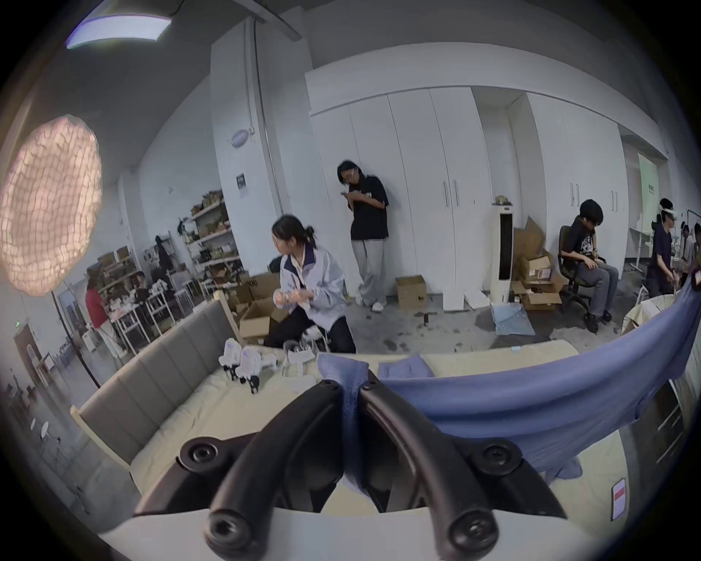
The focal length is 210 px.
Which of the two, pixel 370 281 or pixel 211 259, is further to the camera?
pixel 211 259

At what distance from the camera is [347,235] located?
2.376 metres

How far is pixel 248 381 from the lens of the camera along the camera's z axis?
0.863m

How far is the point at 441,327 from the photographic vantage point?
1.767 meters

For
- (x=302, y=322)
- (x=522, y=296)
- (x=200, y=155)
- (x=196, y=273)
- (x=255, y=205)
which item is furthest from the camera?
(x=196, y=273)

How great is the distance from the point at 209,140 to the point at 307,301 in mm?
4206

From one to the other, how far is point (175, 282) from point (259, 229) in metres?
4.082

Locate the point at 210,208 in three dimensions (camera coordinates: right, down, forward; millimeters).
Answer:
(-2569, -1346, 3089)

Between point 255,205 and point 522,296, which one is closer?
point 522,296

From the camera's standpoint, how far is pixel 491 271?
6.032ft

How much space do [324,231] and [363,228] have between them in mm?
1029

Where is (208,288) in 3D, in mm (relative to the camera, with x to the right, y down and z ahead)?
(-2993, 146, 3704)

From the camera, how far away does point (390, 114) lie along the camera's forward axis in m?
1.680

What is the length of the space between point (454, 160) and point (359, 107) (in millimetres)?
1156

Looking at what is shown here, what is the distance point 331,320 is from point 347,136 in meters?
1.936

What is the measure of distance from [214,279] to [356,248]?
3287mm

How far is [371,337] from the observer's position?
1865 mm

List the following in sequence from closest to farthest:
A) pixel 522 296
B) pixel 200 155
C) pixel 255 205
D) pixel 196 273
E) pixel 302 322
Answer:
pixel 302 322
pixel 522 296
pixel 255 205
pixel 200 155
pixel 196 273

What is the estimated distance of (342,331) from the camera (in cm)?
120.8

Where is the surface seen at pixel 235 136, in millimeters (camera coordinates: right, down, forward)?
(-1650, -2076, 2200)

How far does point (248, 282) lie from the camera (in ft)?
9.331

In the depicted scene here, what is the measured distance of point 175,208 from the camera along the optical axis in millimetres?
3751
